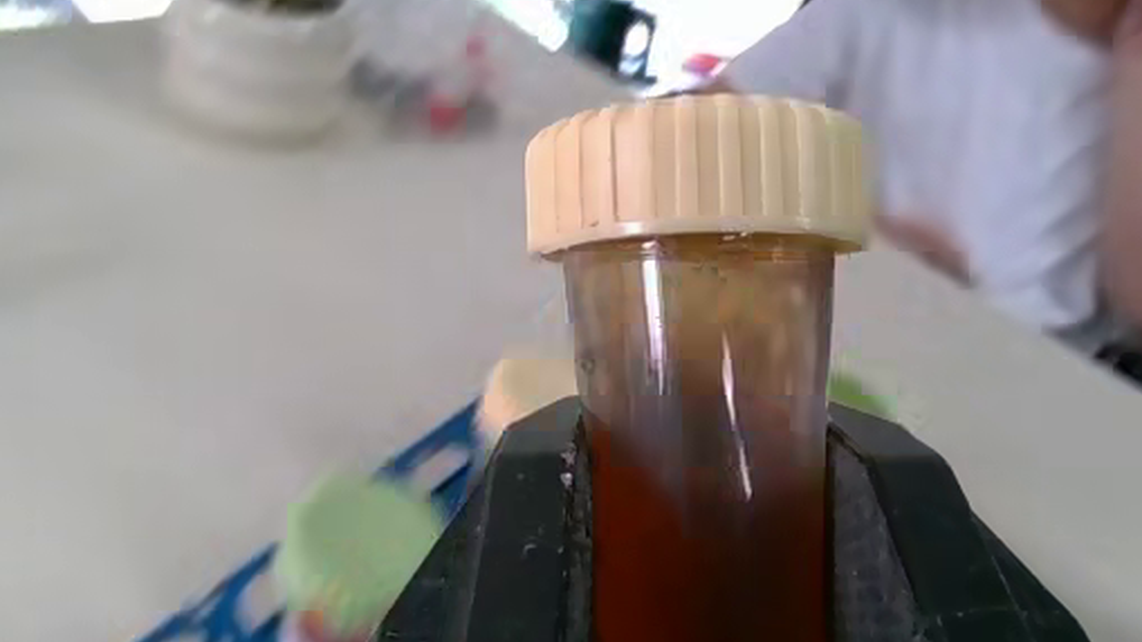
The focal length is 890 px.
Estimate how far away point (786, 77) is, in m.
1.013
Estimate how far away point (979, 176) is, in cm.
90.7
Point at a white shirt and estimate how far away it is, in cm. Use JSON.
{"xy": [977, 99], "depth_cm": 89.9}
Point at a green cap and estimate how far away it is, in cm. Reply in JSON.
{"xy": [357, 539], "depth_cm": 18.9}
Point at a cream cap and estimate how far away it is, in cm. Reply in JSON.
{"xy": [671, 167], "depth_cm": 7.6}
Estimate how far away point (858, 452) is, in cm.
8.1
